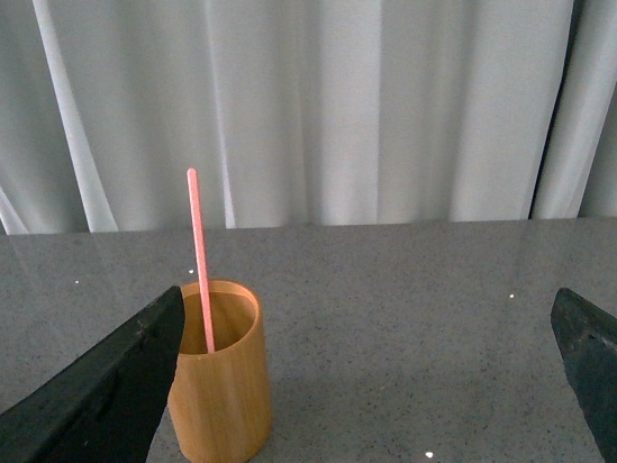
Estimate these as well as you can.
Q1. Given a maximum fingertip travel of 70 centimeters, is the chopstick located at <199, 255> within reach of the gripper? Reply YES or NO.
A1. YES

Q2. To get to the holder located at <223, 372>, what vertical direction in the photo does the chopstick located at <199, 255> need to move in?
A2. down

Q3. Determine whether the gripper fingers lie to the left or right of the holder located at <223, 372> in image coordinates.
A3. right

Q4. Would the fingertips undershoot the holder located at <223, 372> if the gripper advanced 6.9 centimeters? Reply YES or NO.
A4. YES

